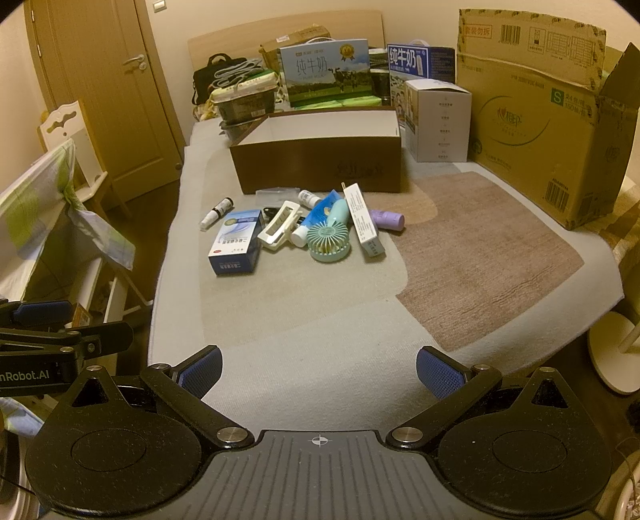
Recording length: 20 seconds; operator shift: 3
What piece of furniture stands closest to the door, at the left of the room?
Chair
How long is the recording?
20 seconds
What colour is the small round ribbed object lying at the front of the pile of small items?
Green
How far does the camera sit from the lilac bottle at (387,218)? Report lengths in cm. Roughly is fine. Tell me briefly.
Estimated at 46 cm.
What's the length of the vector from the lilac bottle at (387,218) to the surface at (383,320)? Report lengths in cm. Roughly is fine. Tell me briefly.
Around 18 cm.
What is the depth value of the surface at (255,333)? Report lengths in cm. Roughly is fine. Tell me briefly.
Depth: 37 cm.
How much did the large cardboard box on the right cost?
Can't tell from the photo
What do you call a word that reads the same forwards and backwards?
It is called a palindrome.
